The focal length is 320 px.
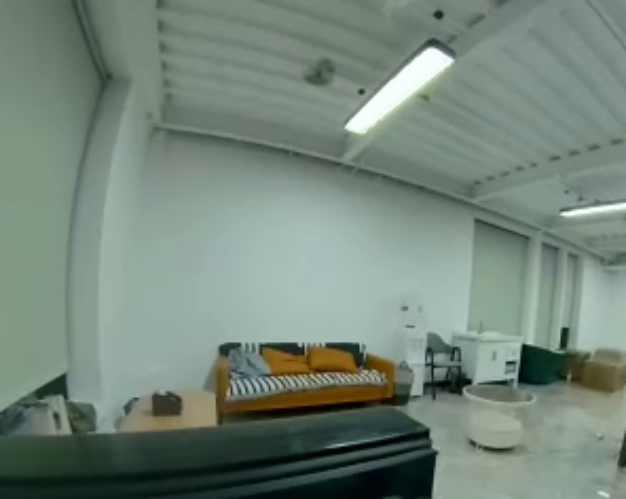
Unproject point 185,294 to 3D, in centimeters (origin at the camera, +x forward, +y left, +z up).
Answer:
(325.6, 128.6, -40.8)

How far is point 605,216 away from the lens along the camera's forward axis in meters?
3.835

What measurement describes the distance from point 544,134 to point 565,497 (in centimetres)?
323.5

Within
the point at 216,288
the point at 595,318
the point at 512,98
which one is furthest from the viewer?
the point at 595,318

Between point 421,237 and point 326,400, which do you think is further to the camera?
point 421,237

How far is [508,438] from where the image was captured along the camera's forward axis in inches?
73.62

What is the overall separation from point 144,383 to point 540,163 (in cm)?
492.0

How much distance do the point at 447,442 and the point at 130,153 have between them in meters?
3.535

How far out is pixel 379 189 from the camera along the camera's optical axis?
159.37 inches

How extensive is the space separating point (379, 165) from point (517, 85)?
190.2 cm

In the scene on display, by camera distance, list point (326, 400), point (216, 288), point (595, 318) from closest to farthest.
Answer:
point (326, 400)
point (216, 288)
point (595, 318)

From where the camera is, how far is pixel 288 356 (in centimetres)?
329.0

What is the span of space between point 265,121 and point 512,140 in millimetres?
2577

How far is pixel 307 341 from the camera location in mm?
3535

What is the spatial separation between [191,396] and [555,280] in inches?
239.64

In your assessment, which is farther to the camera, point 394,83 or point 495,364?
point 495,364

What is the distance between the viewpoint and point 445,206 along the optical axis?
4358mm

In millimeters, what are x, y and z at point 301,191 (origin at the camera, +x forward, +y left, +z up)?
(3749, 135, 647)

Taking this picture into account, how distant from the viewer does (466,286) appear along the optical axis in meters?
4.305

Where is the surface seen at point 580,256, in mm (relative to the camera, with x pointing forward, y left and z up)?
(4947, -5122, 169)

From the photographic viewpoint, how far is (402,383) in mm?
3163

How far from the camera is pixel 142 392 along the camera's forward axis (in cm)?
296.2

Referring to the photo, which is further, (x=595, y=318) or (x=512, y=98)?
(x=595, y=318)
